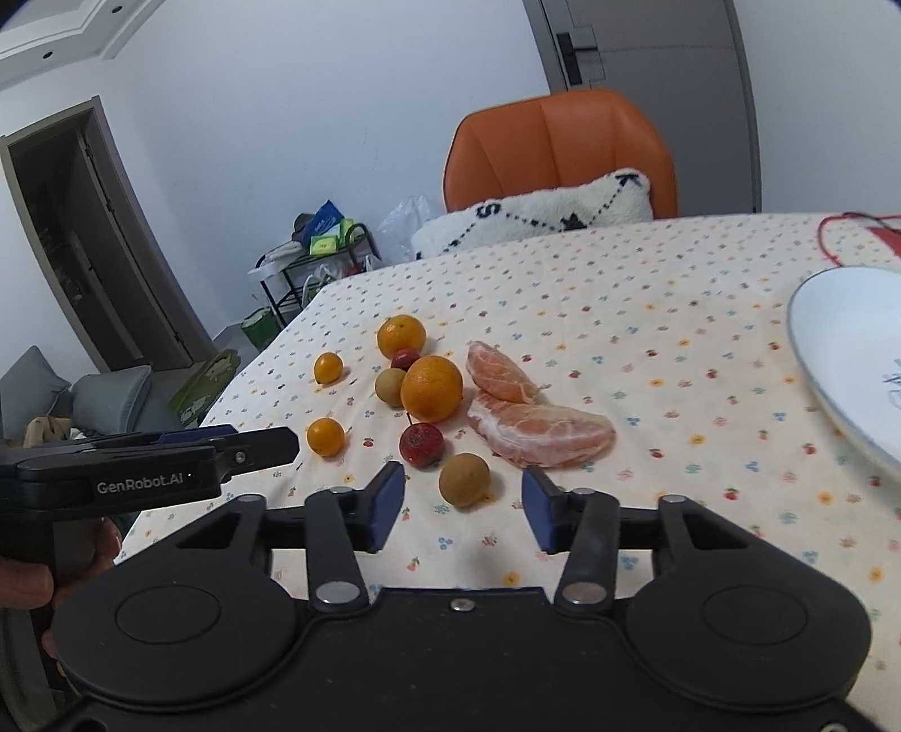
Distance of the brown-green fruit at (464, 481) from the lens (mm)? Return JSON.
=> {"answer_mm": 204}
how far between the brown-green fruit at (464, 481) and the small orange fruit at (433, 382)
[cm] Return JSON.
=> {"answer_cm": 7.0}
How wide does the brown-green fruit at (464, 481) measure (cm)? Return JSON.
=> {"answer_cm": 2.6}
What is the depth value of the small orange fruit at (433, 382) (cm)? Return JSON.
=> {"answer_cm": 25.2}
